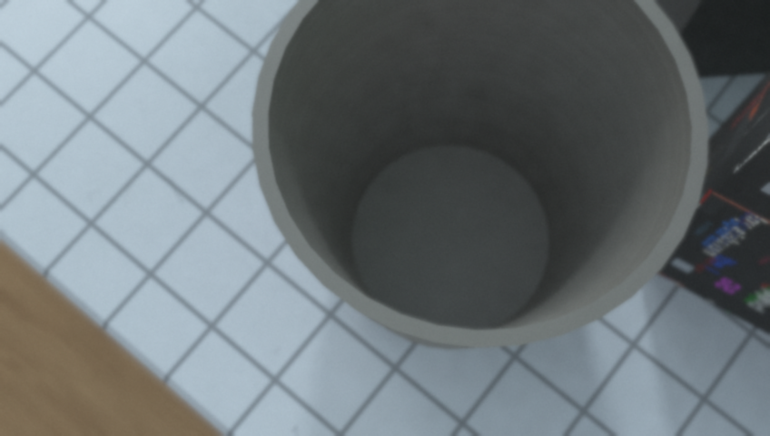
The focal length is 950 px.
How far from the camera would you say the cup seen at (480, 159) is, in mm? Tell me briefly. The cup seen at (480, 159) appears at a camera distance of 259 millimeters.
How far from the camera would you say pixel (656, 154) is, in mm? Tell me briefly. Pixel (656, 154) appears at a camera distance of 188 millimeters.
How far from the camera would you say pixel (362, 213) is, in mm? Tell me briefly. Pixel (362, 213) appears at a camera distance of 254 millimeters.
How far from the camera would you say pixel (448, 237) is, in mm? Tell me briefly. Pixel (448, 237) appears at a camera distance of 253 millimeters.
